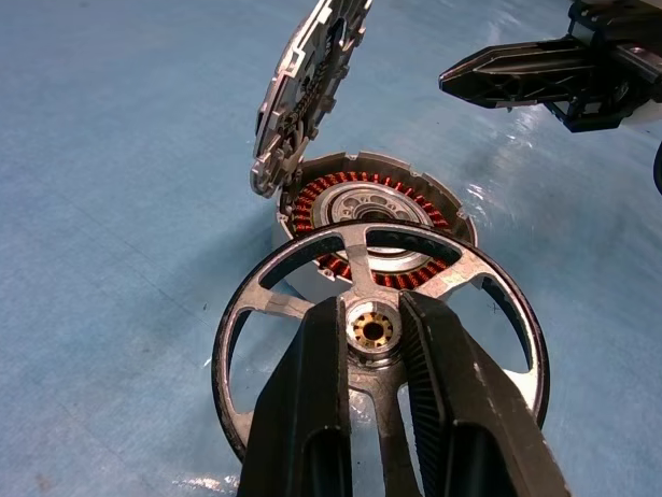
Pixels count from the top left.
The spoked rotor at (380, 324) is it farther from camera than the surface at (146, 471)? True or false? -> False
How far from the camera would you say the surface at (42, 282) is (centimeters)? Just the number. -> 16.4
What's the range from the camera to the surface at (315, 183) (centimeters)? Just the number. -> 20.5
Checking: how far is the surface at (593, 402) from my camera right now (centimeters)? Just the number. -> 18.9
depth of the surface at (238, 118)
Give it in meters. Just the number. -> 0.258
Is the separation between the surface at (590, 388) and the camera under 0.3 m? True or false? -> True
